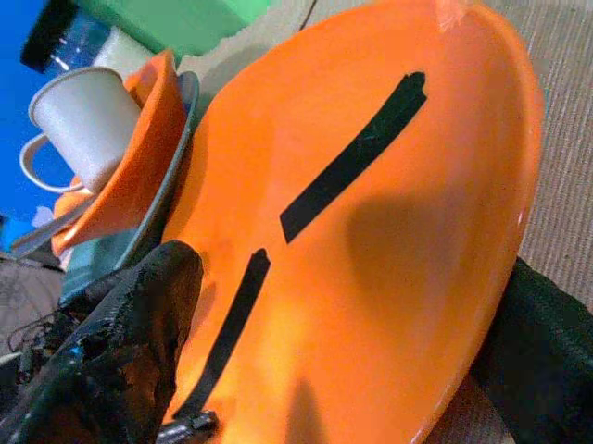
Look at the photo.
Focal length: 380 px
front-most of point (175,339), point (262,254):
point (175,339)
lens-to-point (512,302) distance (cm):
7
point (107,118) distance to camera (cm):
29
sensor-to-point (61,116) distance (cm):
28
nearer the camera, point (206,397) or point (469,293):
point (469,293)
